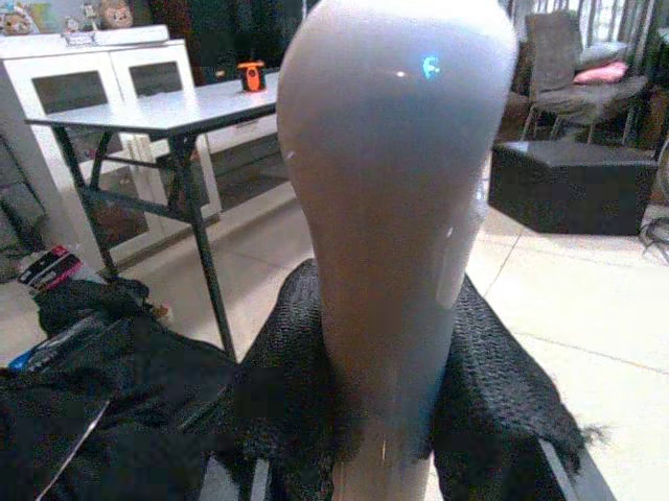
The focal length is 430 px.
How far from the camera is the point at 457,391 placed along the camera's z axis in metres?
0.06

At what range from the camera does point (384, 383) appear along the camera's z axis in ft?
0.21

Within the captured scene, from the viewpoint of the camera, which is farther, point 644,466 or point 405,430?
point 644,466

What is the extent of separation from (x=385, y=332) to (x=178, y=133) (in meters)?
0.85

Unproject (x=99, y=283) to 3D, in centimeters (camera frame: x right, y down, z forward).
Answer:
(-58.5, 7.8, 105.1)

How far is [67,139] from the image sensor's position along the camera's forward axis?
1.19 metres

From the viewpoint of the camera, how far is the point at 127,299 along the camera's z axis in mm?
1061

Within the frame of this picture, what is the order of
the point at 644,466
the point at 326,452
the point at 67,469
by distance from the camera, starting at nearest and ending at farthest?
the point at 326,452, the point at 67,469, the point at 644,466

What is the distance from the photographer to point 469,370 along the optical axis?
6.5 centimetres

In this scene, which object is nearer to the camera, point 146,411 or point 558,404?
point 558,404

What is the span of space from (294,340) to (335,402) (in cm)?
1.2

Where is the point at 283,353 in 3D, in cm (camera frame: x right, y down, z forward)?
(-0.8, 1.5, 6.1)

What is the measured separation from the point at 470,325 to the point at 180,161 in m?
0.90

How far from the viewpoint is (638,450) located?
850 mm

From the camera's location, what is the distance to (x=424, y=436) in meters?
0.07

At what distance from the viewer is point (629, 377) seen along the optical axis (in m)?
1.01

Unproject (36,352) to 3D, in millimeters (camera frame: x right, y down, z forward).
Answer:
(-637, 213, 901)

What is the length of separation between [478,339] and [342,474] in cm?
3.2

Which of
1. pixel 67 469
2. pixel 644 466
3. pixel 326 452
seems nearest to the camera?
pixel 326 452

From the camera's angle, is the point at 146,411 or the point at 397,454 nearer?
the point at 397,454

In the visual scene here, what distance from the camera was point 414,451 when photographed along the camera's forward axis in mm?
68

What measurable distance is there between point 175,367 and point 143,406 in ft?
0.42

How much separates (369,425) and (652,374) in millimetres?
1236
